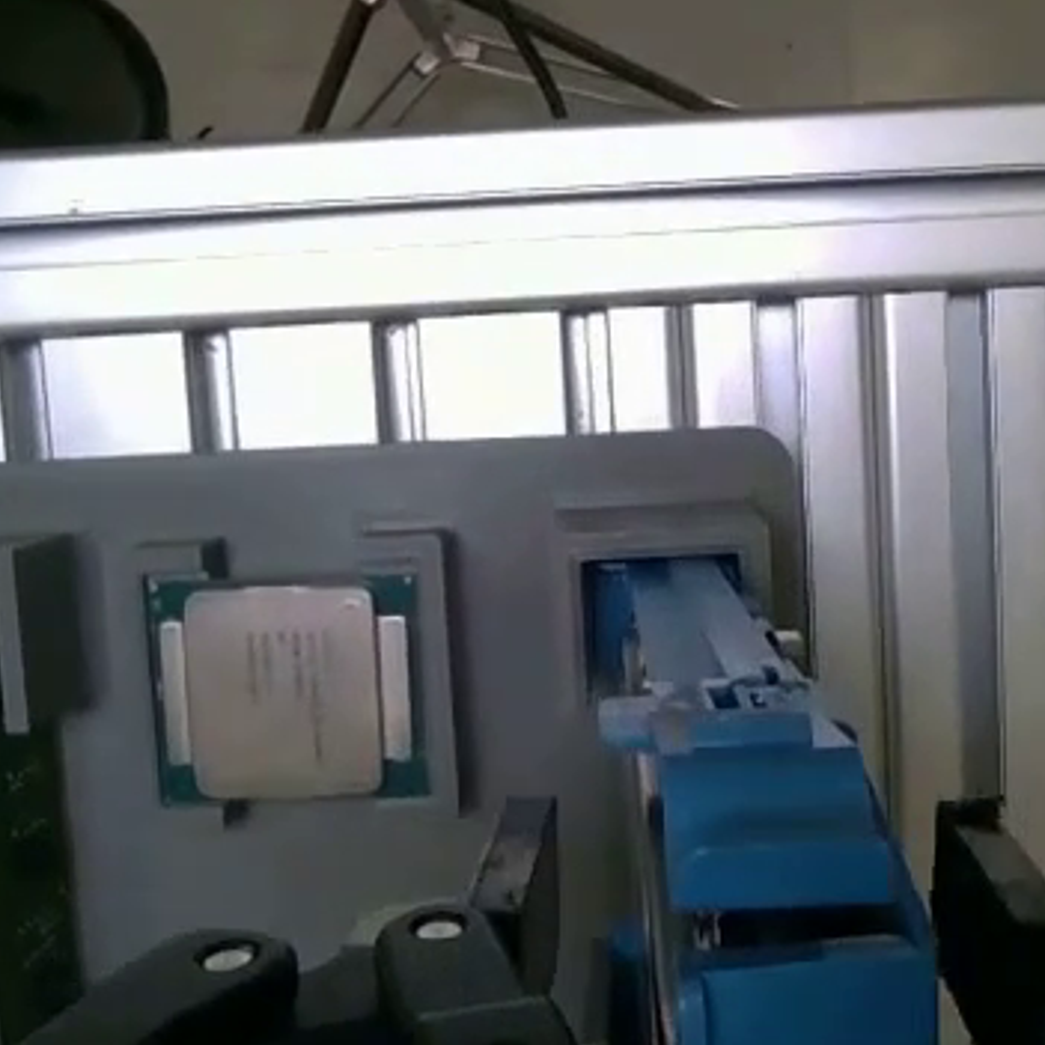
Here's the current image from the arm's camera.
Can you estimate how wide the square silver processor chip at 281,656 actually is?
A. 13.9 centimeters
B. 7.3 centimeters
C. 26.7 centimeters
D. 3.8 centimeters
D. 3.8 centimeters
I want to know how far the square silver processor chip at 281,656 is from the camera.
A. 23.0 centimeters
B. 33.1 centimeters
A. 23.0 centimeters
